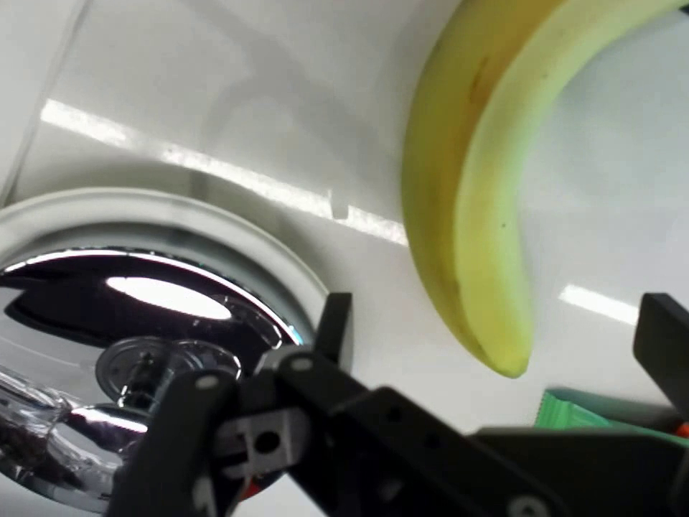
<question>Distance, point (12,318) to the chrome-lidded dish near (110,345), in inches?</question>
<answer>Approximately 1.2 inches.</answer>
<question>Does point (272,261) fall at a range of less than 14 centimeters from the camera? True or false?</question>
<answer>False.</answer>
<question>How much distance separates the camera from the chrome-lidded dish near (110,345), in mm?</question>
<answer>Approximately 186 millimeters.</answer>
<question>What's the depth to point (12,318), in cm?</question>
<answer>Approximately 18.1 centimeters.</answer>
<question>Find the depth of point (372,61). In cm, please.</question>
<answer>Approximately 16.2 centimeters.</answer>
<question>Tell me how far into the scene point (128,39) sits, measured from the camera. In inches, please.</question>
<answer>Approximately 6.3 inches.</answer>
